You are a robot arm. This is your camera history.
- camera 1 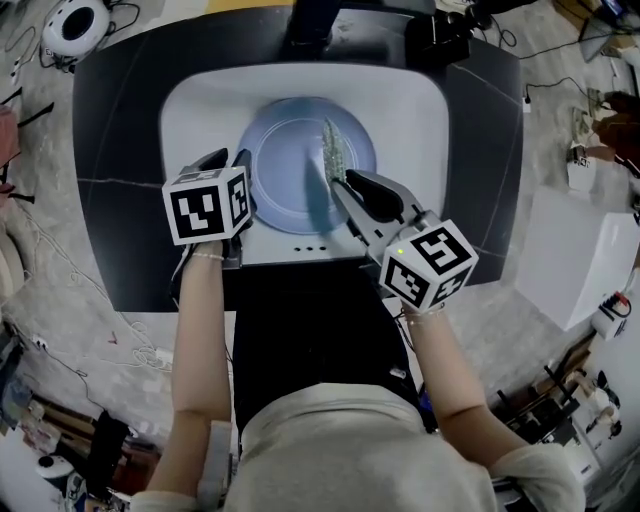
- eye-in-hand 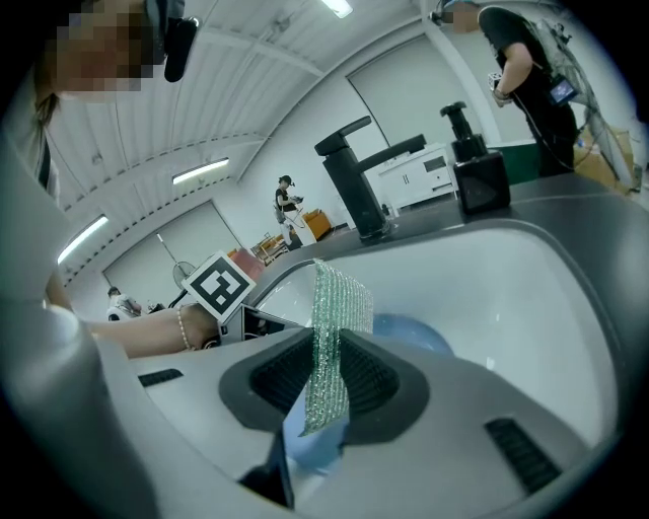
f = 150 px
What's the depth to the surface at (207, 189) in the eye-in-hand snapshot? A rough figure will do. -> Approximately 11 feet
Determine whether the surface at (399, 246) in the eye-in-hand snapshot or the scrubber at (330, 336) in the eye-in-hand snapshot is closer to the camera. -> The scrubber at (330, 336) in the eye-in-hand snapshot
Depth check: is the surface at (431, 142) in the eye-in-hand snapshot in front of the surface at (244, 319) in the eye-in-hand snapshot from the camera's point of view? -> No
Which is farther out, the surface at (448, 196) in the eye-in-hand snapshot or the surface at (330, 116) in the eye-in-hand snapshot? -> The surface at (330, 116) in the eye-in-hand snapshot
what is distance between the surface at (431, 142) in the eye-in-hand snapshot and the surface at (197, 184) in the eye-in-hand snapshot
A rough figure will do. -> Approximately 17 feet
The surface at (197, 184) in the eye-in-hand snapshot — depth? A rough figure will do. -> Approximately 10 feet
